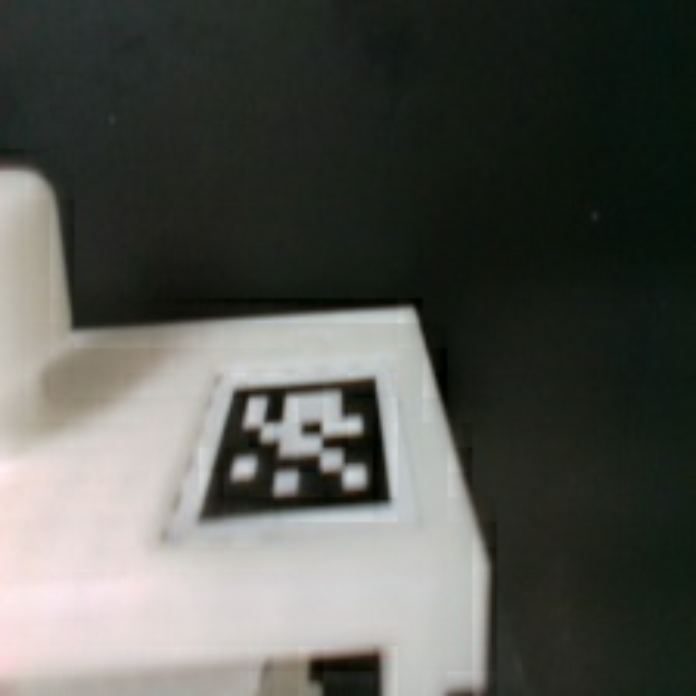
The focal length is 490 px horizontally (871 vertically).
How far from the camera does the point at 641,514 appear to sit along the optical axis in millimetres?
101

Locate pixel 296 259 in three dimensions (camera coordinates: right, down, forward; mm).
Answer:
(-10, -9, 89)

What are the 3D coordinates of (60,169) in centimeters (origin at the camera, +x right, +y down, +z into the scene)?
(-5.1, -1.7, 8.6)

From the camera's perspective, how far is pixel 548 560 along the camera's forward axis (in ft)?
0.335

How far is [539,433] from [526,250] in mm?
21

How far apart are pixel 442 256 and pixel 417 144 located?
0.012 m

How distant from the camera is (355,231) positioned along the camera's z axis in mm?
89

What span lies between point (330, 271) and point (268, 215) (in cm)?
1.2

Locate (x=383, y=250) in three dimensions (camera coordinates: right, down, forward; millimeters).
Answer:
(6, -9, 89)

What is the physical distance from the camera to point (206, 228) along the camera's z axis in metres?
0.088

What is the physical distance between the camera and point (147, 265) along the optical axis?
8.9 centimetres

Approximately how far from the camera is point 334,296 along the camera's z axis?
0.091m

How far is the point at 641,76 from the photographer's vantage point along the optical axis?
85 millimetres

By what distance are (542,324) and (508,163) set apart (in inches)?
0.74

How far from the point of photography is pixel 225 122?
8.5 cm

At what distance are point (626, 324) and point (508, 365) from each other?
22mm

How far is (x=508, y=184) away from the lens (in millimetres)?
88
